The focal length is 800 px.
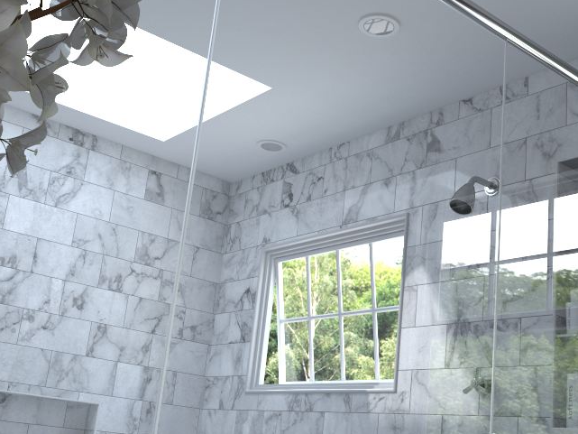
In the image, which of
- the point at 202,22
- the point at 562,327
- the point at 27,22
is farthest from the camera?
the point at 202,22

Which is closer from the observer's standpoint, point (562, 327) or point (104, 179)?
point (562, 327)

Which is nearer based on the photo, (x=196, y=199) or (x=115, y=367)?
(x=115, y=367)

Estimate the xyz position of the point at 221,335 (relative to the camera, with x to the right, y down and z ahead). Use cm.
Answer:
(-48, 85, 573)

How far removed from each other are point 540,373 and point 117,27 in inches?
176

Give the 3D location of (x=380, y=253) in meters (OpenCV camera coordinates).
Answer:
(0.65, 0.26, 5.61)

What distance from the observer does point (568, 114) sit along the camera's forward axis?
602 cm

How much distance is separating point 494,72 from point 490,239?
4.77 ft

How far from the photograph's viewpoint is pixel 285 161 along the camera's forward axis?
634 cm

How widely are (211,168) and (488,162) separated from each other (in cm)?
216

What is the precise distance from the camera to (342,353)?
5294 millimetres

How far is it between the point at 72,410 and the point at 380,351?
6.67 feet

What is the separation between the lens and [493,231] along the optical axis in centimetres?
545

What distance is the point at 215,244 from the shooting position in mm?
6197

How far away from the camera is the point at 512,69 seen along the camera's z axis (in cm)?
615

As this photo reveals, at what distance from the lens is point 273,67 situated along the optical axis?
586 cm

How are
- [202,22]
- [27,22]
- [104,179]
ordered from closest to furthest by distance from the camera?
[27,22] → [202,22] → [104,179]

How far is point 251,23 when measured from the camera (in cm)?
574

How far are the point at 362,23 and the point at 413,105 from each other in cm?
74

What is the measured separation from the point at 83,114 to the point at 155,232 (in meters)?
1.04

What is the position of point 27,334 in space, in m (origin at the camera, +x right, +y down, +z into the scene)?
(-1.71, 0.77, 5.26)

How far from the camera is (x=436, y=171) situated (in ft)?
19.1

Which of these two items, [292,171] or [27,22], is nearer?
[27,22]
